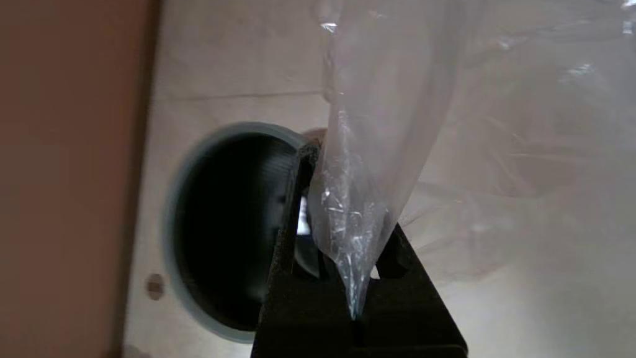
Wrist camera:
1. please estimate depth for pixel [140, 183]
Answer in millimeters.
920 millimeters.
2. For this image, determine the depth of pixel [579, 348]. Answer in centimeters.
54.7 centimeters.
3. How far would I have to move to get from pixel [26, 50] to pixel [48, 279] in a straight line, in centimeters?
42.8 centimeters.
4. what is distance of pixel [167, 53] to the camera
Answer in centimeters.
91.8 centimeters.
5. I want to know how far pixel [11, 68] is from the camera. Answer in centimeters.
66.4 centimeters.
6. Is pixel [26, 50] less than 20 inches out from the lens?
No.
